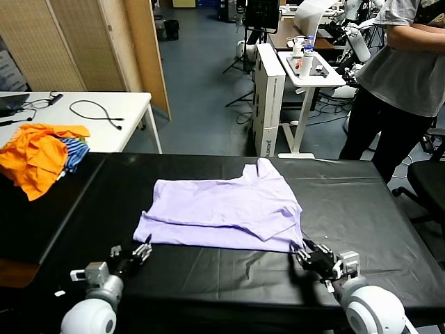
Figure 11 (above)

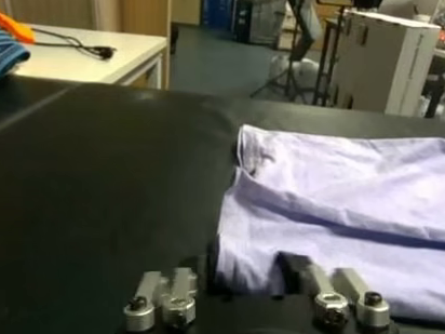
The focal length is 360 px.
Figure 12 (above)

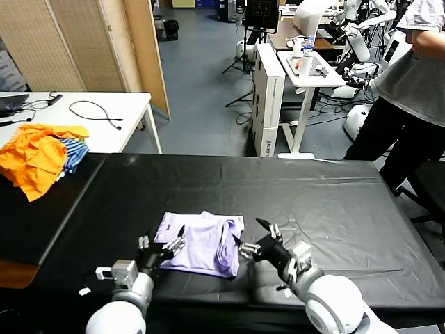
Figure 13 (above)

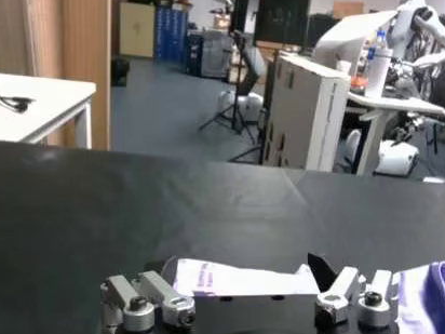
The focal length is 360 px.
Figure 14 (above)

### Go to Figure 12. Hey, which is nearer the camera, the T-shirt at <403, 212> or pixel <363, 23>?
T-shirt at <403, 212>

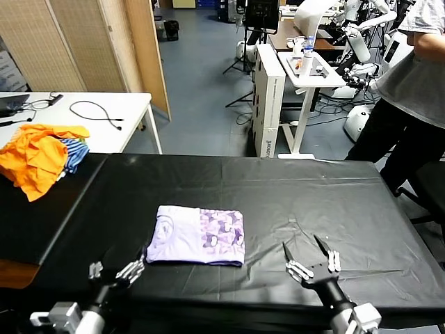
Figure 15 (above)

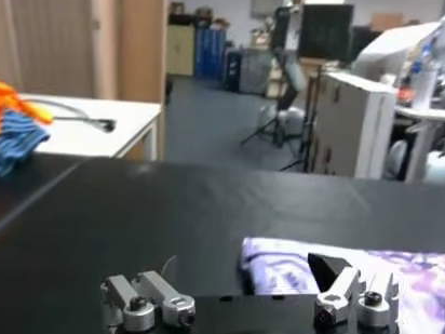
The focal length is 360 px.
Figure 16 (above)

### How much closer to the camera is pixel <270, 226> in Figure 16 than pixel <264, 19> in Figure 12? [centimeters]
510.1

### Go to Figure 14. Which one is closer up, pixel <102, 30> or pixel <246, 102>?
pixel <102, 30>

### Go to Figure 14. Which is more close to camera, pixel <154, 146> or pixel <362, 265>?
pixel <362, 265>

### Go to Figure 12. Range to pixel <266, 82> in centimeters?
355.6

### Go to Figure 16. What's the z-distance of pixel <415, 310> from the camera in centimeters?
31.4

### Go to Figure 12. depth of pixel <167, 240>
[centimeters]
25.9

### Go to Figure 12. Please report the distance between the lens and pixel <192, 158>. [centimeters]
38.2

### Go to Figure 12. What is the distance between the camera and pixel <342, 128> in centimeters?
49.8

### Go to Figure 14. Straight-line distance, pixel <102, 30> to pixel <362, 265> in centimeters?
183.6

